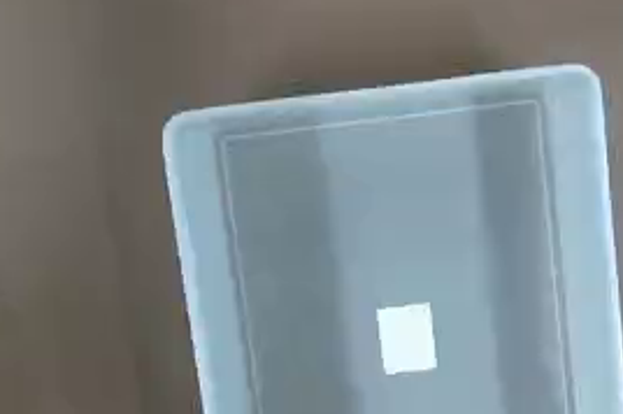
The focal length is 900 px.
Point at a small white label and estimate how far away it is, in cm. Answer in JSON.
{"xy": [407, 338], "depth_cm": 60.3}
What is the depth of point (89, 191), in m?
0.59
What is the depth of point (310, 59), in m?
0.58
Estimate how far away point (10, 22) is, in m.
0.58
